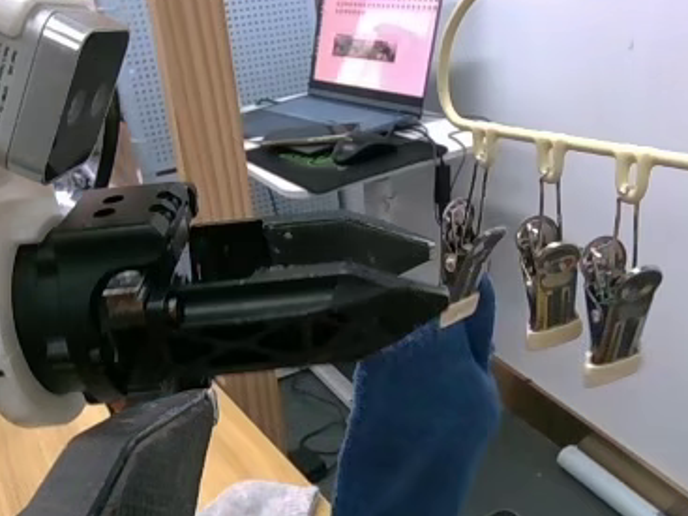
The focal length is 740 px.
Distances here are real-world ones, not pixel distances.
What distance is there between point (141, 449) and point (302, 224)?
15.8cm

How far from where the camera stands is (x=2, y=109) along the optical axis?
17.5cm

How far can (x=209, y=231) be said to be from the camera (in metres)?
0.23

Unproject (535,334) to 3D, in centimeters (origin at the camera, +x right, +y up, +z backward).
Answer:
(6.3, -2.5, -23.5)

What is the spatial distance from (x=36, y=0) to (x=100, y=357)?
84 mm

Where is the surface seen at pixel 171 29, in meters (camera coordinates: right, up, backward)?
(-0.109, 0.145, -0.493)

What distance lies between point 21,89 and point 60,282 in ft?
0.15

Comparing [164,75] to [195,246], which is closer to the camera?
[195,246]

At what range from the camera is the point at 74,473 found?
7.5 cm

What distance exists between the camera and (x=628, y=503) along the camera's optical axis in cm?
121.9

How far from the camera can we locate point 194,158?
1.727ft

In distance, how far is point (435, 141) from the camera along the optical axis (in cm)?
121.5

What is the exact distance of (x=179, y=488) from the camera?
0.09 m

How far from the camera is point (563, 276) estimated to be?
0.738ft

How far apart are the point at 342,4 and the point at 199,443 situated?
147.5cm

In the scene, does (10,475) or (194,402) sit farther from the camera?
(10,475)

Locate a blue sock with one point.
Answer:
(407,443)

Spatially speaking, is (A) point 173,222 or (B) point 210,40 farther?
(B) point 210,40
